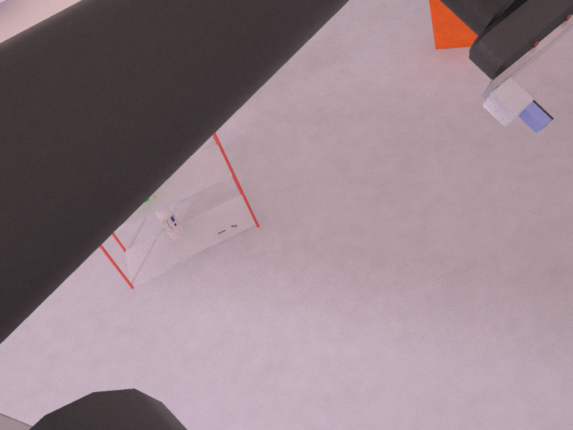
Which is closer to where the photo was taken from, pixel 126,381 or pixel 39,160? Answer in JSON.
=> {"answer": "pixel 39,160"}
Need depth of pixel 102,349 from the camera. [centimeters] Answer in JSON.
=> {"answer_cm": 191}
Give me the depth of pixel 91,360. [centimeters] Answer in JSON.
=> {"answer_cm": 189}
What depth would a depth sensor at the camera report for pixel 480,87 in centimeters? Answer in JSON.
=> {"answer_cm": 236}
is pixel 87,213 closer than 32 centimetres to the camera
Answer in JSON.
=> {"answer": true}
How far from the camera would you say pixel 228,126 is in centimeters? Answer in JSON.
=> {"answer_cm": 279}
